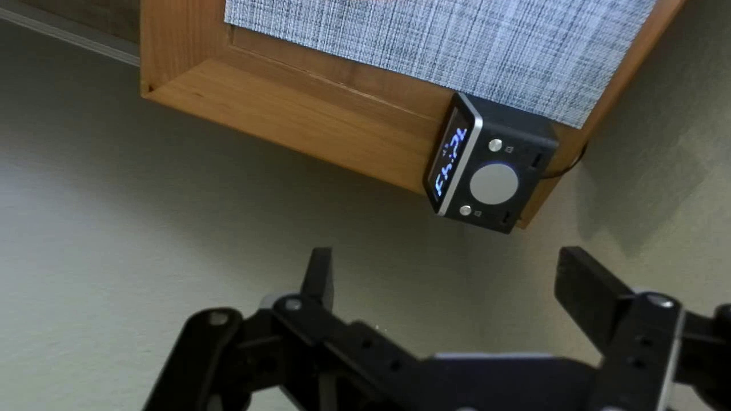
Query: Would tapping the alarm clock from the right move it closer to the middle of the image?
Result: yes
Query: If held right in front of the wrist camera, which would block more of the view, the pale round button at (493, 183) or the alarm clock?
Result: the alarm clock
Query: If x were measured rightward from the left edge, which of the pale round button at (493, 183) and the image centre would have the higher x, the centre or the object?
Result: the object
